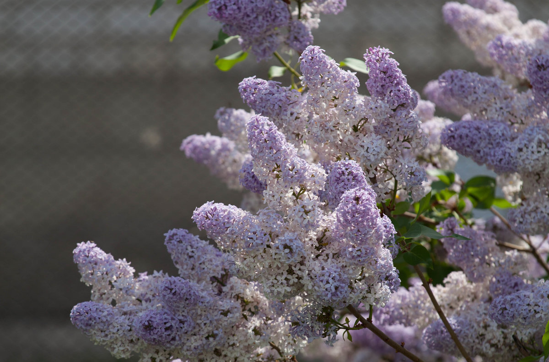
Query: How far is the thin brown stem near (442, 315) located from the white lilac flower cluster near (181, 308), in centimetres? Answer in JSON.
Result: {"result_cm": 24.3}
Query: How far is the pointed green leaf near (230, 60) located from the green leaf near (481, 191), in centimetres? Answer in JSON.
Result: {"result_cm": 34.0}
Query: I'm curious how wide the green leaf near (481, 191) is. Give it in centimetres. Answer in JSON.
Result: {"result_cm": 3.6}
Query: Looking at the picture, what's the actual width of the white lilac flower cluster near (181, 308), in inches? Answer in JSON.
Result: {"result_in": 4.5}
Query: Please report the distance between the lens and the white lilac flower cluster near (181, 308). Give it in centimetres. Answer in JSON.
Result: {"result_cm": 72.9}
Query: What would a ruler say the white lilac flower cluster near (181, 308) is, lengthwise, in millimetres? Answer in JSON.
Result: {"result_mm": 206}
